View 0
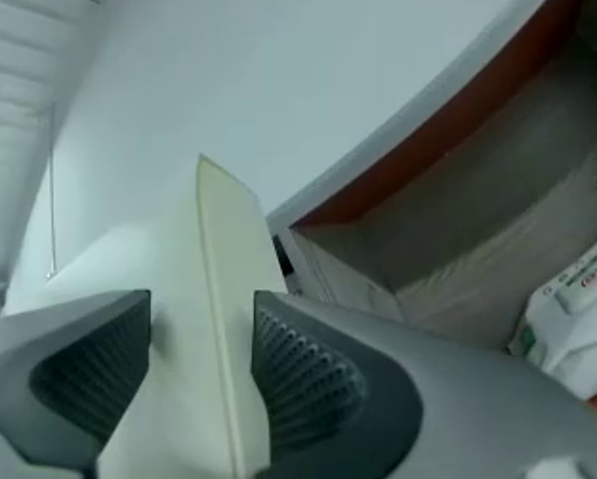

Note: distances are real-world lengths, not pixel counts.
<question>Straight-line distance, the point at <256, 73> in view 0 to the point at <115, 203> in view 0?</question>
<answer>Around 562mm.</answer>
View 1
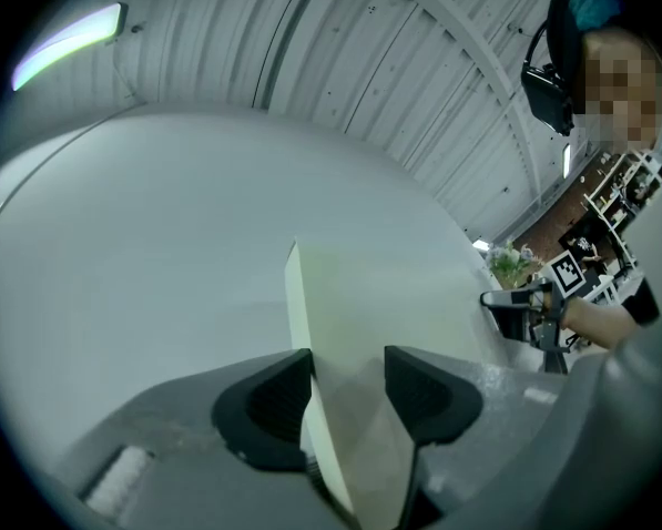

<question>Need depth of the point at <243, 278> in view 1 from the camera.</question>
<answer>Roughly 215mm from the viewpoint.</answer>
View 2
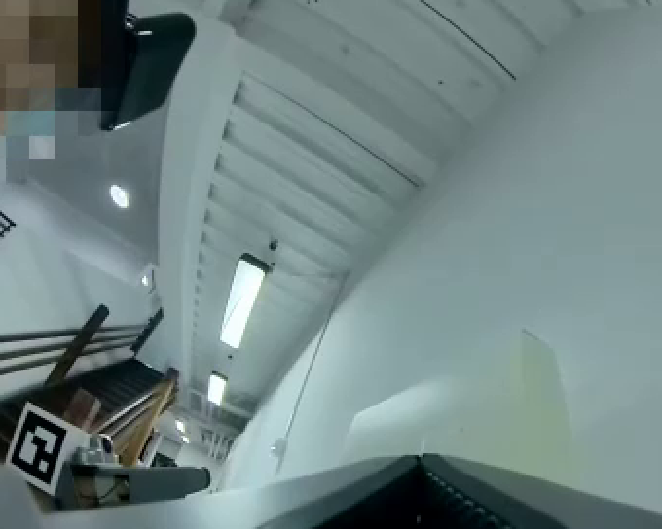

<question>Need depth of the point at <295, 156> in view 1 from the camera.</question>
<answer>Close to 513mm.</answer>
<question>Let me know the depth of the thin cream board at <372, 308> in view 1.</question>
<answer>113mm or so.</answer>
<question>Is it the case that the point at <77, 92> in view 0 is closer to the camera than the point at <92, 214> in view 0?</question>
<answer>Nope</answer>
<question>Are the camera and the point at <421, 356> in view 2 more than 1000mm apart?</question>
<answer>Nope</answer>
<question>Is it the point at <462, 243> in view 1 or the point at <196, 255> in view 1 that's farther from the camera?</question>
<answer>Probably the point at <462, 243> in view 1.</answer>
